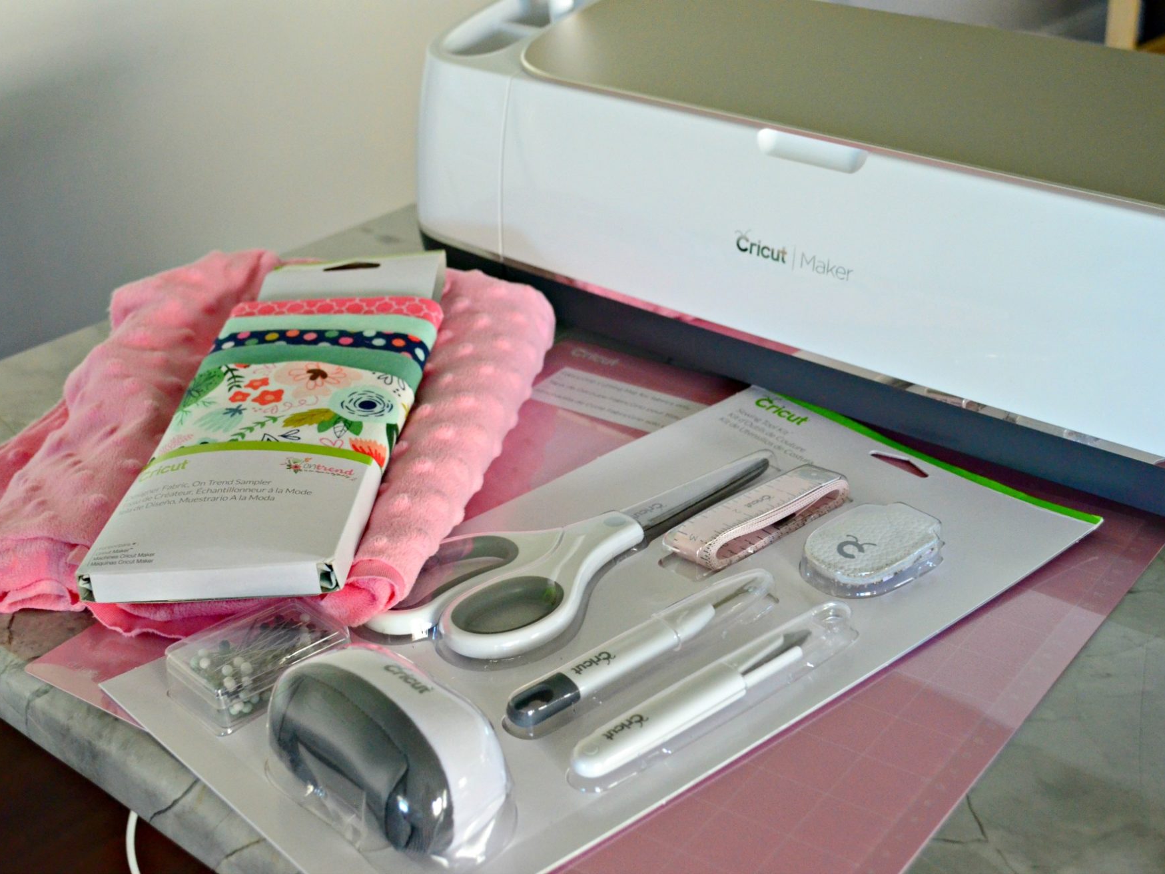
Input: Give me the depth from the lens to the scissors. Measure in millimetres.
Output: 821 mm.
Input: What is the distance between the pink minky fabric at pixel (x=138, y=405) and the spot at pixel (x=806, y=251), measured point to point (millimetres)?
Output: 341 mm.
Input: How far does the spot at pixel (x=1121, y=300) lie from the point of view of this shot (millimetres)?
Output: 816 mm.
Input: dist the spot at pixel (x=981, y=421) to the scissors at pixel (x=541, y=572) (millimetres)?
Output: 229 mm.
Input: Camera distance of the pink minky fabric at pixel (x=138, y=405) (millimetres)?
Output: 923 mm.
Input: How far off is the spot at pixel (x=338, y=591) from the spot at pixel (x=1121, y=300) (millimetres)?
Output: 370 mm.
